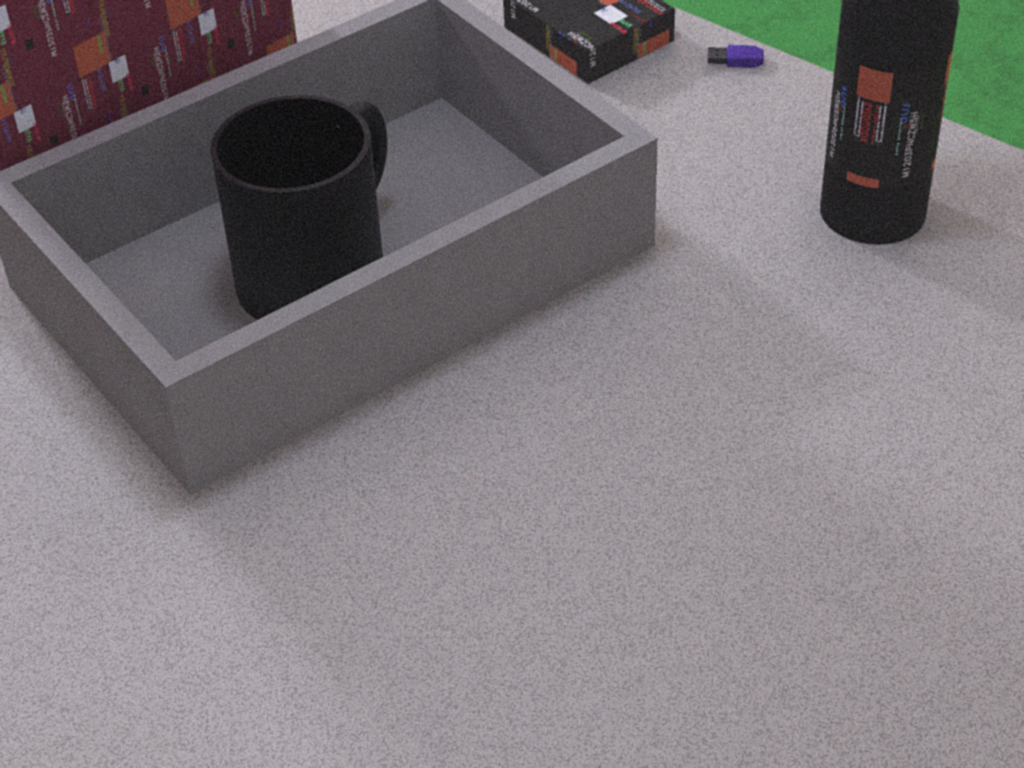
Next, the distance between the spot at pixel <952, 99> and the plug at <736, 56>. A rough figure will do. approx. 120 centimetres
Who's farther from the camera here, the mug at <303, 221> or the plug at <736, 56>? the plug
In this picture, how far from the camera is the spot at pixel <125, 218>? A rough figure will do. approx. 104 centimetres
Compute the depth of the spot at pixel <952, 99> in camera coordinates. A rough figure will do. approx. 228 centimetres
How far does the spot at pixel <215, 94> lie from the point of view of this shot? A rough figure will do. approx. 103 centimetres
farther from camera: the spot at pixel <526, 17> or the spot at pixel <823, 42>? the spot at pixel <823, 42>
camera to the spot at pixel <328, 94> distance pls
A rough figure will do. approx. 109 centimetres
